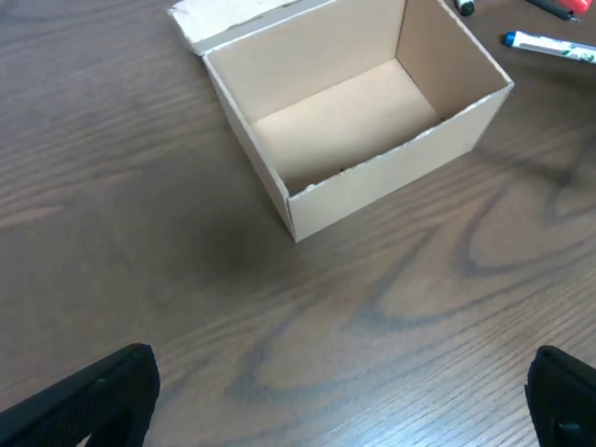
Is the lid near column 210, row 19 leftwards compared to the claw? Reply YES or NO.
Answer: YES
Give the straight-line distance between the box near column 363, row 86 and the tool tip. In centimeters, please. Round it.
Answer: 36cm
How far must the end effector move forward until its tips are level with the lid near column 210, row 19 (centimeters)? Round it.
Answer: 39cm
